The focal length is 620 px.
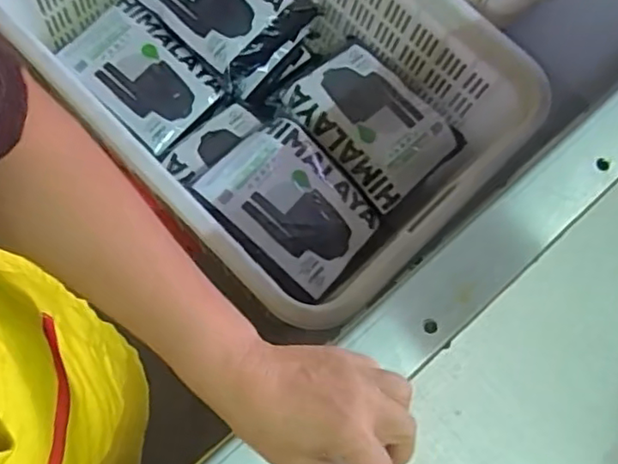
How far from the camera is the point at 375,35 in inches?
47.23

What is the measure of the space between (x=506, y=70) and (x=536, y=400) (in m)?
0.759

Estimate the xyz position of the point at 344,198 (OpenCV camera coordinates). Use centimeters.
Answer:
(5.9, -5.7, 108.8)

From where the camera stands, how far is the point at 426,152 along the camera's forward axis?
3.800 feet

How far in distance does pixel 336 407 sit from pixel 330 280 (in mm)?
702

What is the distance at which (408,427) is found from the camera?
0.370 meters

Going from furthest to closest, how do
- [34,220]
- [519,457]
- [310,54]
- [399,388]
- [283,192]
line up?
[310,54]
[283,192]
[519,457]
[399,388]
[34,220]

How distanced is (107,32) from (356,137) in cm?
52.1

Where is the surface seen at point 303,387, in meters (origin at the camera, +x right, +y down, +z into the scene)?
(-0.004, 0.088, 0.349)

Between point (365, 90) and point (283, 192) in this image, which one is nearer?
point (283, 192)

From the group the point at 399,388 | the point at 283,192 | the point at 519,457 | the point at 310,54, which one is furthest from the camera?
the point at 310,54

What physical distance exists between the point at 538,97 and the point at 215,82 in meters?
0.568

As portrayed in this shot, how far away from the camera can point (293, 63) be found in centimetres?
129.7

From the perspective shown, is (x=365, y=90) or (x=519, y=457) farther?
(x=365, y=90)

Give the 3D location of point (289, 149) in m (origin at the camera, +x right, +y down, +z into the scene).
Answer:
(-0.036, -0.140, 1.067)

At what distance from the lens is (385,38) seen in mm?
1190

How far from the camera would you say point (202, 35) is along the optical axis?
1.178m

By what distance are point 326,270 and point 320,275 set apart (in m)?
0.014

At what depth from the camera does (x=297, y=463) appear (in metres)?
0.350

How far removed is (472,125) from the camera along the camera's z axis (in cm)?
117.9

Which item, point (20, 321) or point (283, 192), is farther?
point (283, 192)

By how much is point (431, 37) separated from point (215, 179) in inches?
17.88

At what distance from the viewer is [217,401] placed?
34.3 cm
